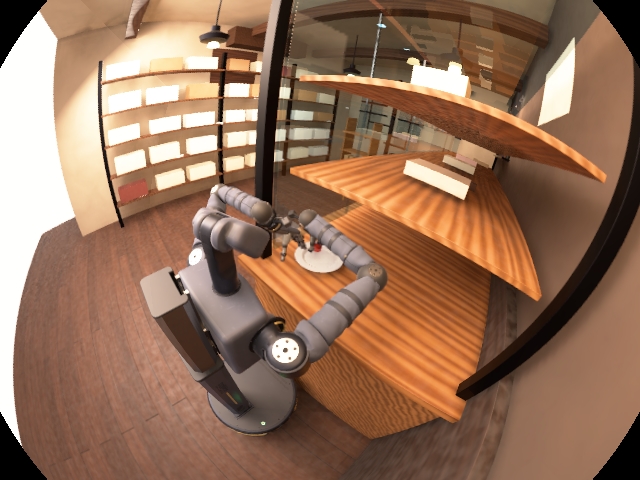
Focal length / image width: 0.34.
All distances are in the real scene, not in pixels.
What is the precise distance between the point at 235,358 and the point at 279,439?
1058 millimetres

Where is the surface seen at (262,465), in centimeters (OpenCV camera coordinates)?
(-34.0, 133.5, 76.6)

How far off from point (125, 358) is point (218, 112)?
3479 millimetres

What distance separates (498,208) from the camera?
32.74 inches

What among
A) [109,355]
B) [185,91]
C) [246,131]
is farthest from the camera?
[246,131]

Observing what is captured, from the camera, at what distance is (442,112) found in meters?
0.584

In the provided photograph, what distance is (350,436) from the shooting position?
0.995 metres

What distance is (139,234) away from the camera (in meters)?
2.313

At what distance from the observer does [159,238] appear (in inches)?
91.53

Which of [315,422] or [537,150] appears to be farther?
[315,422]

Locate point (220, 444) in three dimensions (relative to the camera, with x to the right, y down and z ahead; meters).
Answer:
(-0.611, 1.255, 0.821)

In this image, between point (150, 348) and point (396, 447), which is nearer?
point (396, 447)

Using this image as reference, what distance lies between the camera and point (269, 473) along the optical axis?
72.7 centimetres

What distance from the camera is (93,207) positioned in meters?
2.032

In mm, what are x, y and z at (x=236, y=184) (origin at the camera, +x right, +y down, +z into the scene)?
(-1631, -1084, 3972)

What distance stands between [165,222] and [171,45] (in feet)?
9.080

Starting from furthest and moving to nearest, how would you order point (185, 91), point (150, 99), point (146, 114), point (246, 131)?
point (246, 131) → point (185, 91) → point (146, 114) → point (150, 99)

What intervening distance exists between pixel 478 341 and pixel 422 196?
2.083 ft

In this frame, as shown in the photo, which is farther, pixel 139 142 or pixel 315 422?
pixel 139 142

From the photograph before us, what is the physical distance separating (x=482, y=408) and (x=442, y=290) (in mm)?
605

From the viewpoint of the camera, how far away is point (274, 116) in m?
0.621

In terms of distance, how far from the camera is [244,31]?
7.152 feet

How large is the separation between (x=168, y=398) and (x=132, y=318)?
853 mm
